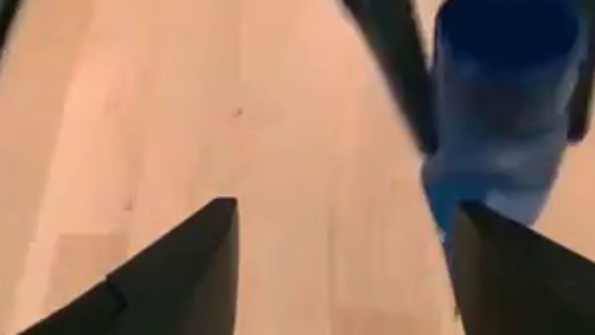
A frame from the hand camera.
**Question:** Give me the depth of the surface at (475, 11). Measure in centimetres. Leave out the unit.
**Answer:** 12.6

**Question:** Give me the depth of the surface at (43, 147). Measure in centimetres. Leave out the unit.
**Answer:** 34.4

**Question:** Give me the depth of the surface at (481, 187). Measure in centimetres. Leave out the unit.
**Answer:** 14.2

